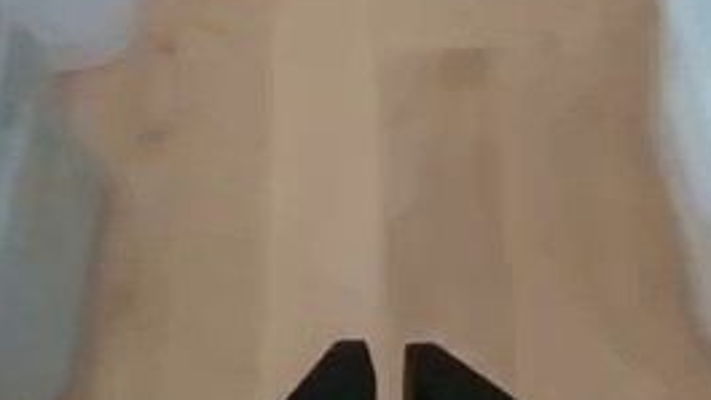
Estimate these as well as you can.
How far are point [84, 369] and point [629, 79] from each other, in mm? 246 mm
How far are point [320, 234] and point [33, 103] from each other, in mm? 118 mm
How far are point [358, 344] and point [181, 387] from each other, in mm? 230 mm
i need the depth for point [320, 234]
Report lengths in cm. 34.4 cm
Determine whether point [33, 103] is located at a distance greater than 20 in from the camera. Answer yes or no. no
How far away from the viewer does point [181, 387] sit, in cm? 31.9 cm
